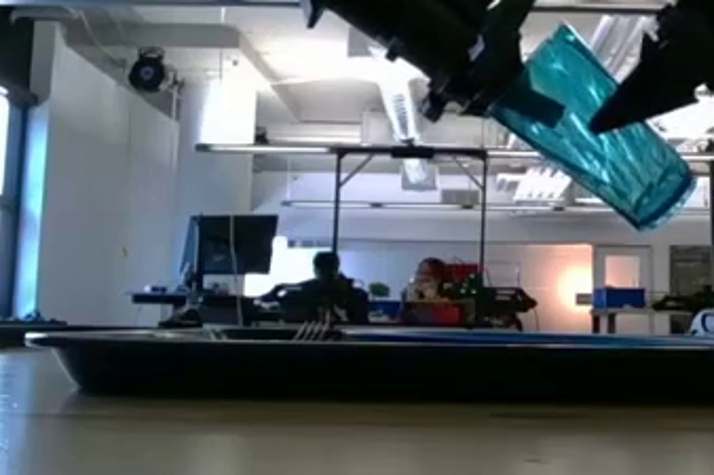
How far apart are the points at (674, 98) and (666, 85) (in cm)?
1.2
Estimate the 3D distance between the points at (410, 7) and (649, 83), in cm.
18.6
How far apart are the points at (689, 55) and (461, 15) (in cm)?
18.9
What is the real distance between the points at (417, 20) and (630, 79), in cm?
16.7
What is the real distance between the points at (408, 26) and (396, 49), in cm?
2.5
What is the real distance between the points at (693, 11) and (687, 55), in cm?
2.6
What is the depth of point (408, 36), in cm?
52.0
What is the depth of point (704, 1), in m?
0.474
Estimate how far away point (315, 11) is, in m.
0.511
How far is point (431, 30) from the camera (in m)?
0.522
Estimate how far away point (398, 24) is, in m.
0.521
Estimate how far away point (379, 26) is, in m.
0.525
